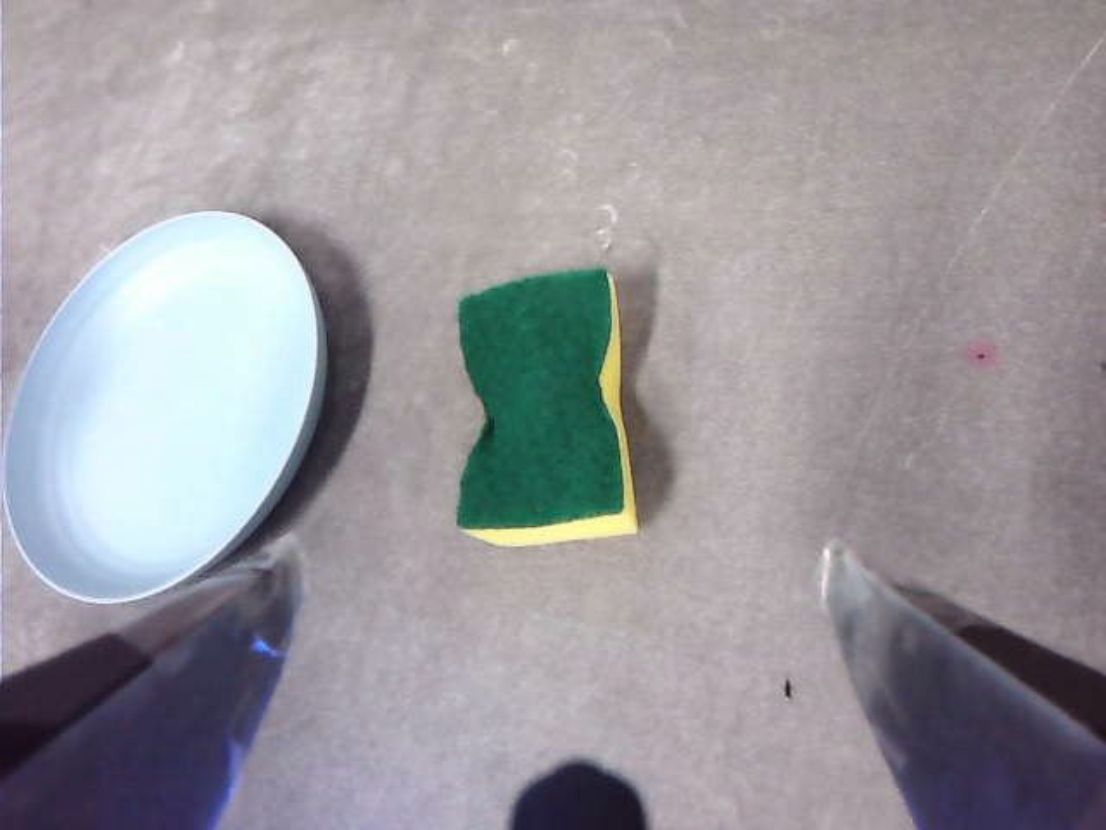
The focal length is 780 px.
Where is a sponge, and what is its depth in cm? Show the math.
Pixel: (546, 476)
Edge pixels: (526, 278), (549, 542)
Span in pixels = √((549 − 526)² + (542 − 278)²) = 265 px
Real span ≈ 10.4 cm
Distance from the camera = focal length × real span ÷ span in pixels = 780 × 10.4 ÷ 265 = 30.6 cm
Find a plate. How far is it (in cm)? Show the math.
Pixel: (170, 396)
Edge pixels: (48, 583), (279, 237)
Span in pixels = √((279 − 48)² + (583 − 237)²) = 416 px
Real span ≈ 19.6 cm
Distance from the camera = focal length × real span ÷ span in pixels = 780 × 19.6 ÷ 416 = 36.8 cm
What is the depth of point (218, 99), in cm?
47.7
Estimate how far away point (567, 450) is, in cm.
28.3
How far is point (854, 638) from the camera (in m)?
0.121
